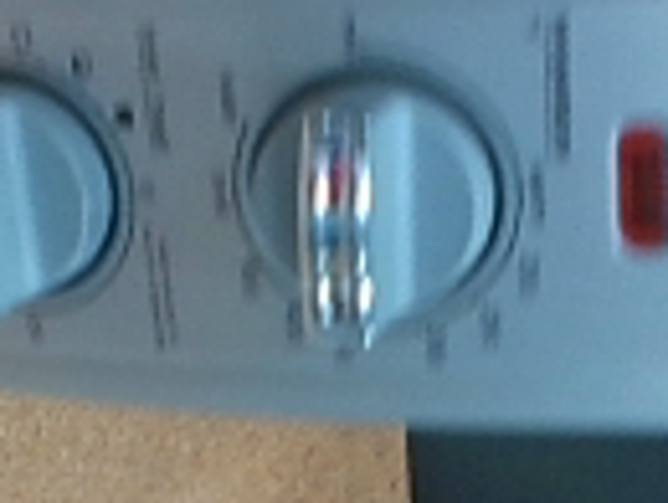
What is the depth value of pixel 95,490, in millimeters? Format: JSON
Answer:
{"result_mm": 471}
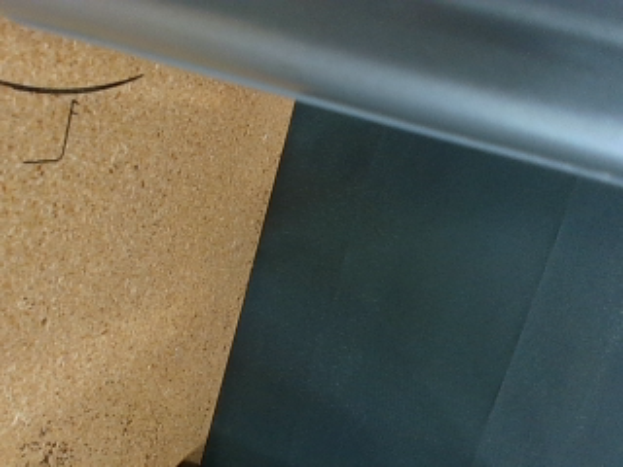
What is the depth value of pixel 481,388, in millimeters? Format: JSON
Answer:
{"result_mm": 406}
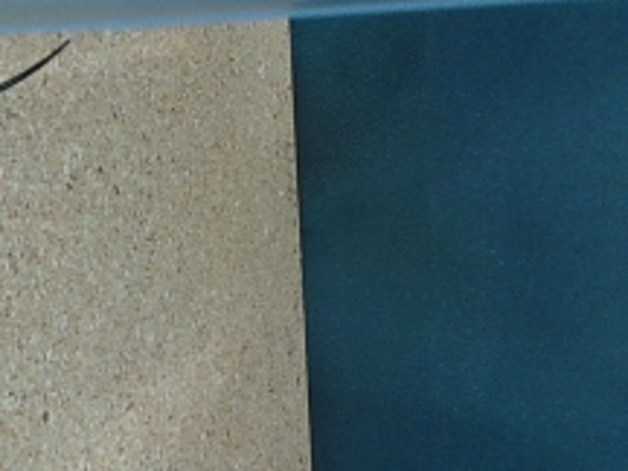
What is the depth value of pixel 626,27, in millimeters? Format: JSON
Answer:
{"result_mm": 379}
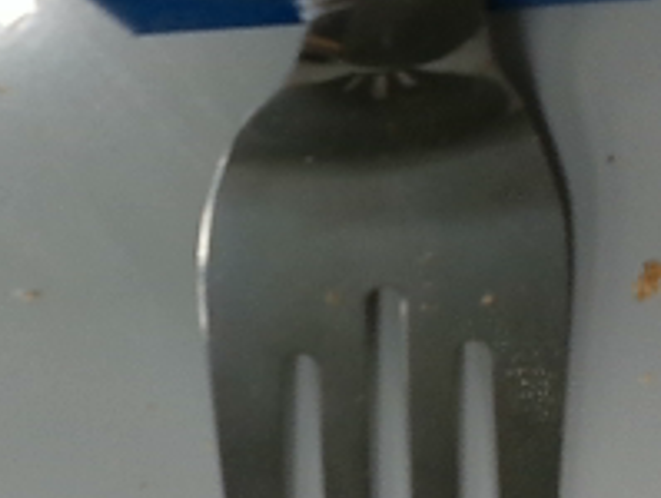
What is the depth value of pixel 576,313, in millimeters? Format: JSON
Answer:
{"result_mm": 125}
